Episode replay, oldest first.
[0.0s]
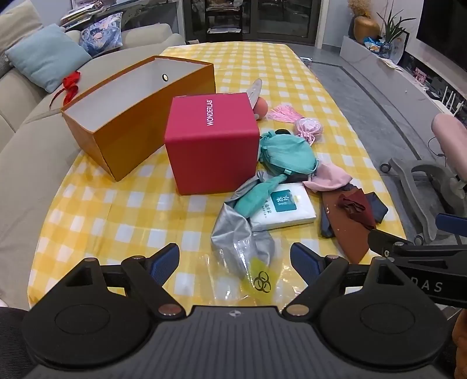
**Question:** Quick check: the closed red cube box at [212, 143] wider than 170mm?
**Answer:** no

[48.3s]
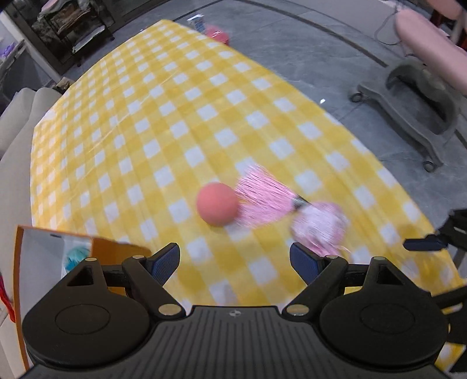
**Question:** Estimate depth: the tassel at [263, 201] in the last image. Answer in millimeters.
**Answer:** roughly 268mm

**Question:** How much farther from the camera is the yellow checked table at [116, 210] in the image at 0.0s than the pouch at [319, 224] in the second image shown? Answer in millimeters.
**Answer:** 103mm

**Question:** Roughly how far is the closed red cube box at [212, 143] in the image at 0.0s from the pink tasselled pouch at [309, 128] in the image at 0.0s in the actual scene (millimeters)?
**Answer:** roughly 241mm

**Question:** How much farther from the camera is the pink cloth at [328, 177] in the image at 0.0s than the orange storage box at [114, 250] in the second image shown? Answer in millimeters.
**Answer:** 113mm

